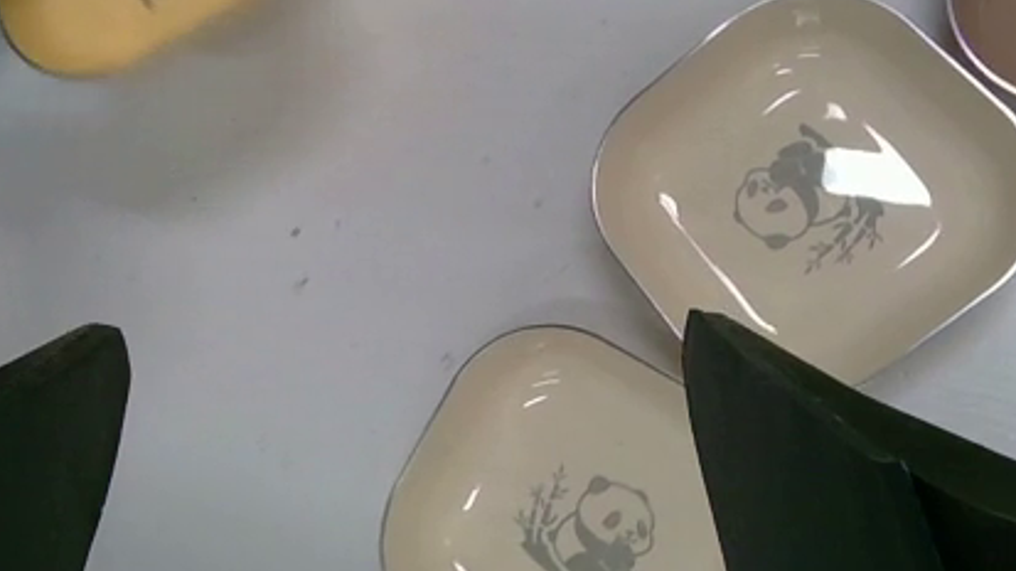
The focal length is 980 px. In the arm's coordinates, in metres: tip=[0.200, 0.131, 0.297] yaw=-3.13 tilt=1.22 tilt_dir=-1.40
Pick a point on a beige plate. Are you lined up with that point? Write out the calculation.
Beige plate: pixel (817, 183)
Spot straight below the gripper: (707, 454)
Offset right in the image ≈ 0.054 m
Offset up in the image ≈ 0.104 m
Image right, in the arm's axes = (cos(yaw), sin(yaw)) = (cos(-3.13), sin(-3.13)) = (-1.000, -0.012)
Image up, in the arm's axes = (-sin(yaw), cos(yaw)) = (0.012, -1.000)
Move = offset right × image right + offset up × image up = 0.054 × (-1.000, -0.012) + 0.104 × (0.012, -1.000) = (-0.053, -0.105) m
Goal = tip + move = (0.200, 0.131) + (-0.053, -0.105) = (0.147, 0.026) m
Length of the move = √((-0.053)² + (-0.105)²) = 0.118 m
Lined up (within 0.02 m)? 0.118 ≥ 0.02, so no
